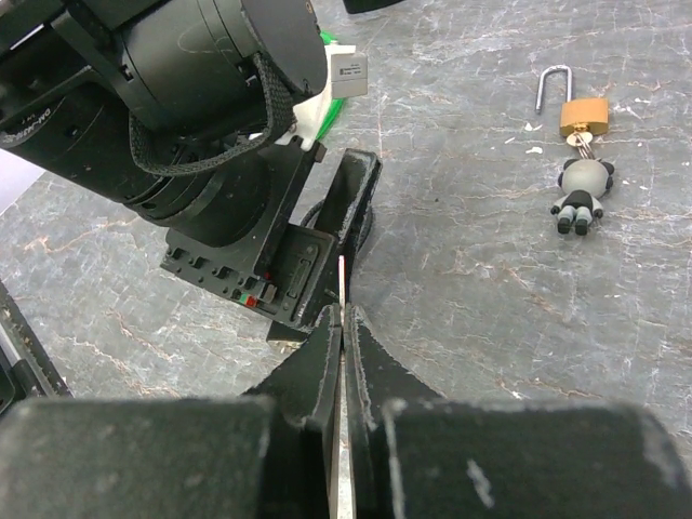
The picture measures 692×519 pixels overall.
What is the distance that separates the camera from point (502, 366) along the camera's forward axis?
0.258 metres

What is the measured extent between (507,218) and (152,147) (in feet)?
0.736

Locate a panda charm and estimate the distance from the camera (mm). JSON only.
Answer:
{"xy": [582, 186], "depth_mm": 284}

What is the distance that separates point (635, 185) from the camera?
11.29 inches

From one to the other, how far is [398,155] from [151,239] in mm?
252

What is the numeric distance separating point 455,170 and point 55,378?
0.376 m

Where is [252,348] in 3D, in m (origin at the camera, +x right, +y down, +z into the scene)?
(-0.067, 0.064, 0.333)

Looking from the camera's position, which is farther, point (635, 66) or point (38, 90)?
point (635, 66)

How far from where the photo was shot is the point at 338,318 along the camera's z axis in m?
0.128

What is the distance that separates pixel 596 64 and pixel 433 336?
251mm

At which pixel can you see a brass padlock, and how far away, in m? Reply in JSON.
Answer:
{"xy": [582, 114], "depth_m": 0.317}

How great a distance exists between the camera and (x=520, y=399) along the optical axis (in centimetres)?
24.5

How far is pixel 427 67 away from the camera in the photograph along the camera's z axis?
435mm

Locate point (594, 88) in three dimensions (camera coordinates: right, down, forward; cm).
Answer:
(18.4, -12.7, 34.3)

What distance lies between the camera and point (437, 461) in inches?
1.23

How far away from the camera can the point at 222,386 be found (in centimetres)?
32.5

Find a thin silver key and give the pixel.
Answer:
(342, 283)

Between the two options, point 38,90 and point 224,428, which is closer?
point 224,428

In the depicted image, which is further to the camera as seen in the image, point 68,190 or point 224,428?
point 68,190

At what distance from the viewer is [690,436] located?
0.208 m
